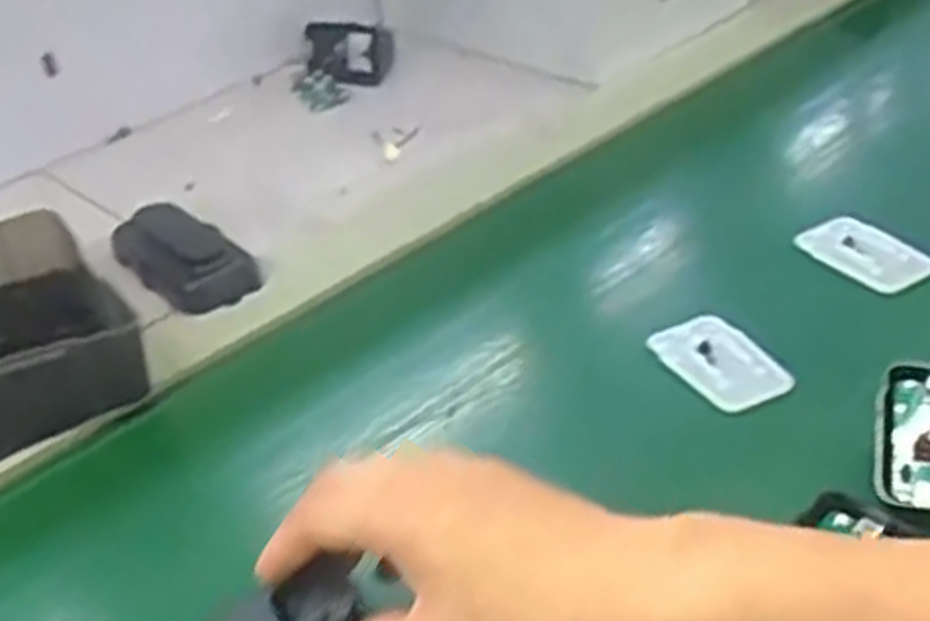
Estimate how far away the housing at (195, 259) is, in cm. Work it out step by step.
Edges: (131, 216), (238, 302)
Physical span ≈ 8.0 cm
Apparent span = √((238 - 131)² + (302 - 216)²) = 137 px
Focal length ≈ 1120 px
Distance from the camera = focal length × physical span / apparent span = 1120 × 8.0 / 137 = 65.4 cm
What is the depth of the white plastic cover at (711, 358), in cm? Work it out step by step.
Edges: (645, 342), (795, 385)
Physical span ≈ 7.7 cm
Apparent span = √((795 - 645)² + (385 - 342)²) = 156 px
Distance from the camera = focal length × physical span / apparent span = 1120 × 7.7 / 156 = 55.3 cm
